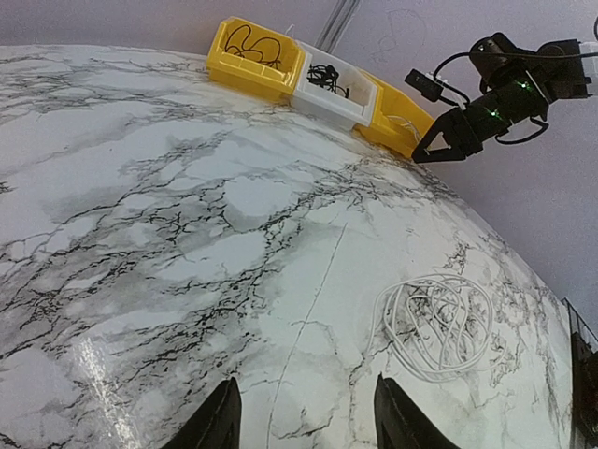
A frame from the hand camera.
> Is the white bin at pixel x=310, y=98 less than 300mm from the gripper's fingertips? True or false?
false
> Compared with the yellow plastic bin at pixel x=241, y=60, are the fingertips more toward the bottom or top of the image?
bottom
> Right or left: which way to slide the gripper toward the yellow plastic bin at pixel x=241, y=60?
left
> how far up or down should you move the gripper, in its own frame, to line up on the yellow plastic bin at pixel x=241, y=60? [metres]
0.136 up
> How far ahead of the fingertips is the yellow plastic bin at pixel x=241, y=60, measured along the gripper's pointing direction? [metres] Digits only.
0.354
